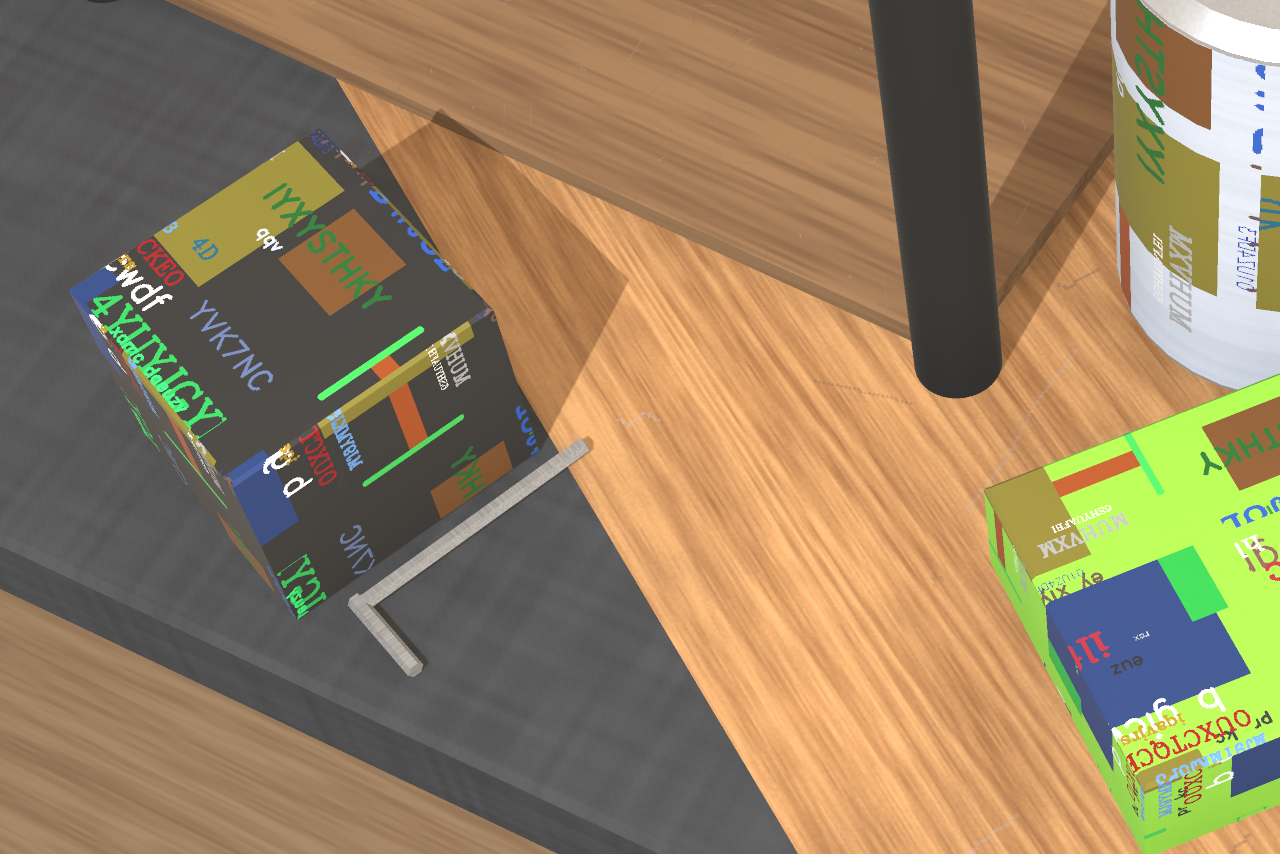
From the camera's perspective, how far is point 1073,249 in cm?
61.7

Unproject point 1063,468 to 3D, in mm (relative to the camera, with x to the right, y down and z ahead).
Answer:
(81, 8, 552)

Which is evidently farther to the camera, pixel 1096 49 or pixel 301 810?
pixel 301 810

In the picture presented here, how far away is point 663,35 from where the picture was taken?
66.2cm

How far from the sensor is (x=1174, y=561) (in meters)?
0.54

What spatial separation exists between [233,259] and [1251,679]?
0.22m

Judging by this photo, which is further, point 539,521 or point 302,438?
point 539,521

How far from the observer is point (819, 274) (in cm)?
61.6

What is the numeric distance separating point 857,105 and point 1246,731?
0.19 meters

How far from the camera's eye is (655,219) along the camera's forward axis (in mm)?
636

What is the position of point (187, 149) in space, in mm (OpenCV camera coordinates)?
(-105, -64, 672)

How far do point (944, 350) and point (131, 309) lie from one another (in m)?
0.16

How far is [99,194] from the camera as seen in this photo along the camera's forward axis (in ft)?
2.19

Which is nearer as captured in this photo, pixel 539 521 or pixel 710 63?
pixel 539 521

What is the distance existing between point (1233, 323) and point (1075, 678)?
82mm

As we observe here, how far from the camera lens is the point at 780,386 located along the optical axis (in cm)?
60.8

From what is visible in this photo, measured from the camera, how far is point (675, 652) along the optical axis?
576 millimetres

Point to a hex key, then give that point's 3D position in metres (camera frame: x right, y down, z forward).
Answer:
(444, 547), at (-0.040, 0.025, 0.595)
